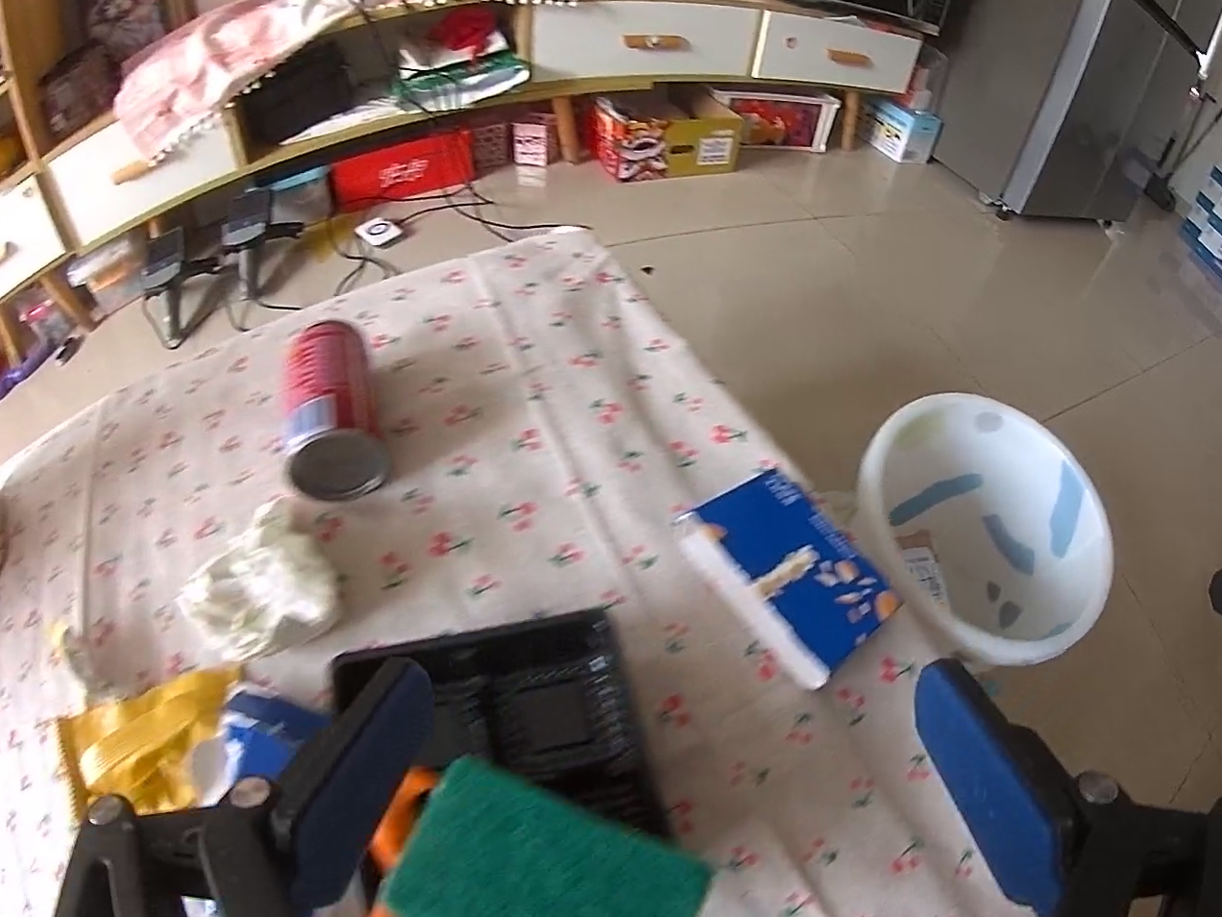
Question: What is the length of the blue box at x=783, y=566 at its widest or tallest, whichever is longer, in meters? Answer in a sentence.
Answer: Physically, the blue box at x=783, y=566 is about 0.090 metres in length.

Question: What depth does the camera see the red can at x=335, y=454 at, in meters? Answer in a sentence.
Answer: In this image, the depth of the red can at x=335, y=454 is roughly 0.238 metres.

